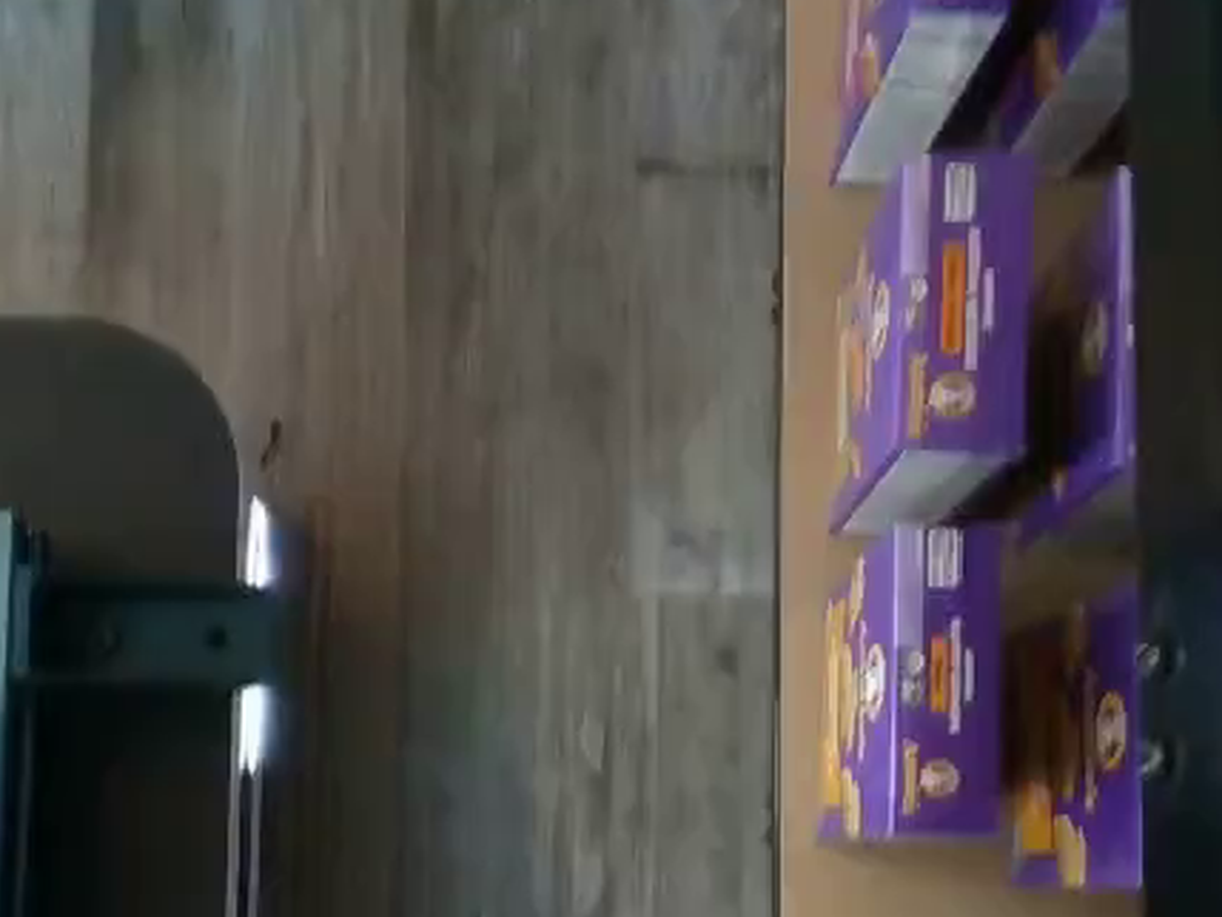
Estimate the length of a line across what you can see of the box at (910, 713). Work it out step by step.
Real size ≈ 13.4 cm
Endpoints: (910, 528), (910, 835)
Size in the image = 835 − 528 = 307 px
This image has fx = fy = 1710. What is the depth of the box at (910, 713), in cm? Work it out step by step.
Depth = focal length × real size / size in the image = 1710 × 13.4 / 307 = 74.6 cm
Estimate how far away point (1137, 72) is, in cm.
37.2
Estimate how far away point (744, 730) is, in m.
1.009
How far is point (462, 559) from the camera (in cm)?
102.5
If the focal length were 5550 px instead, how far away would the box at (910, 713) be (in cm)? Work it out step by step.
Depth = focal length × real size / size in the image = 5550 × 13.4 / 307 = 242.2 cm
